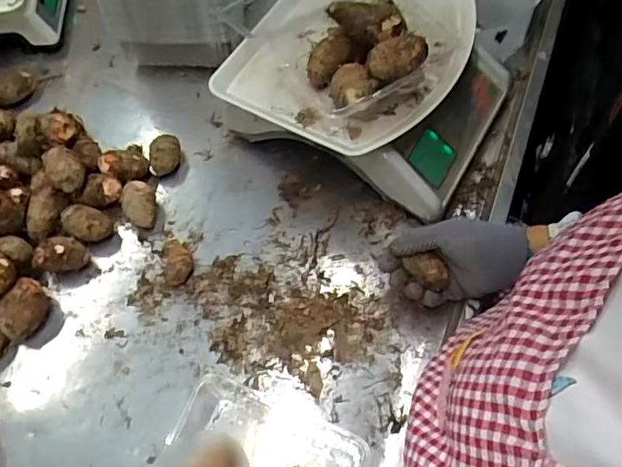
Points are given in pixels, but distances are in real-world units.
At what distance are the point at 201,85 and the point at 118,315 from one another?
0.348 meters

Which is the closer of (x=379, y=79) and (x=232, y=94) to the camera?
(x=379, y=79)

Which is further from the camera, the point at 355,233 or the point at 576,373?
the point at 355,233

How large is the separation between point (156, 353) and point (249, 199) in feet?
0.718

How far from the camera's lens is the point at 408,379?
1.890ft

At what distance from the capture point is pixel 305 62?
609 mm

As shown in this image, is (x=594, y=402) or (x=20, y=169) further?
(x=20, y=169)

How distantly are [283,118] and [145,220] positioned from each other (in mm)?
215

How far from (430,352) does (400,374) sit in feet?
0.132

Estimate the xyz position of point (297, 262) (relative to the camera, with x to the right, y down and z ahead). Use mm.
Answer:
(-16, 34, 657)

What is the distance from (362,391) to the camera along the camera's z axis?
57.7 centimetres

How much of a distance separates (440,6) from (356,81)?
20.1cm

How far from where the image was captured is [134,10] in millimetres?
724

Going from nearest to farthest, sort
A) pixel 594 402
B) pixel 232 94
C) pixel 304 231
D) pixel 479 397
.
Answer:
pixel 594 402
pixel 479 397
pixel 232 94
pixel 304 231

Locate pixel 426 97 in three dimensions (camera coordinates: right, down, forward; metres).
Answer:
(0.127, -0.150, 0.614)

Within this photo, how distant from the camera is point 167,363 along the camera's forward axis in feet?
1.964

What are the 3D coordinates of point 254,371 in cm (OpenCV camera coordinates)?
(-6.0, 14.7, 59.2)

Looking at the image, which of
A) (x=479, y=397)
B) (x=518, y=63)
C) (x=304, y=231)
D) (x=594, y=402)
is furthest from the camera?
(x=518, y=63)

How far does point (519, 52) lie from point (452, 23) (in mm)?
167

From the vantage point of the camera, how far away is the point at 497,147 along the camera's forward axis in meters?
0.708

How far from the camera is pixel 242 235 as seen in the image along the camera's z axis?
67.5 centimetres

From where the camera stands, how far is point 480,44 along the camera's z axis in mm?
733

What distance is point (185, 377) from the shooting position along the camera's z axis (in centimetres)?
59.1
